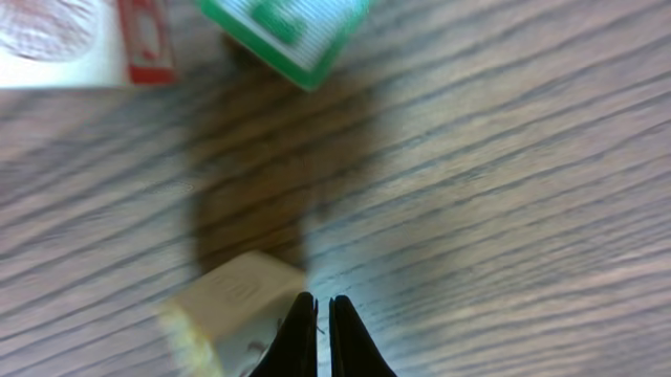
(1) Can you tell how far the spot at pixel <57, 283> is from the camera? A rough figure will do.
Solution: About 12 centimetres
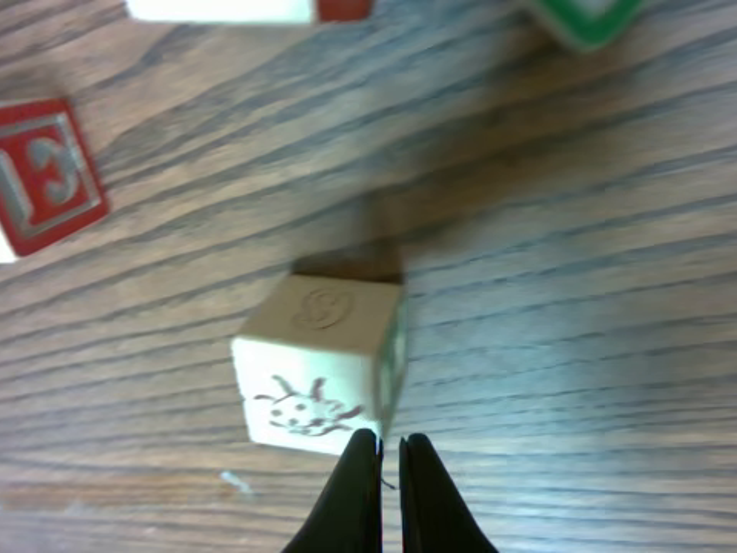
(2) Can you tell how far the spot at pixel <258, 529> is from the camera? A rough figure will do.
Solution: About 19 centimetres
